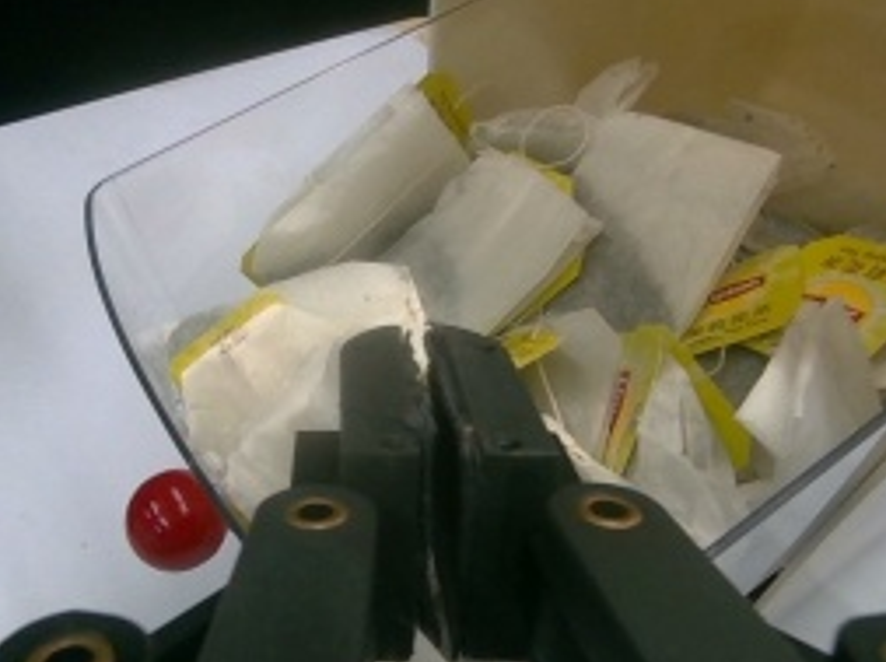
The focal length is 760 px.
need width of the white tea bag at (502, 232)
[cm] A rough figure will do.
4 cm

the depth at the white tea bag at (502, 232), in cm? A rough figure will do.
17 cm

